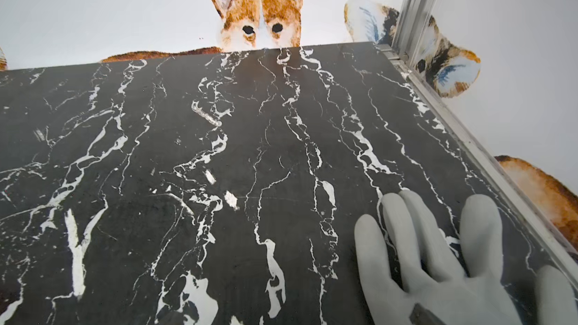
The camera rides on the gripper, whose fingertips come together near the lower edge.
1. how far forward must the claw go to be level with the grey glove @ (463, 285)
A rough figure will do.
about 4 centimeters
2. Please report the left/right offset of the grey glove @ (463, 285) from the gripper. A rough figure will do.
right: 10 centimeters
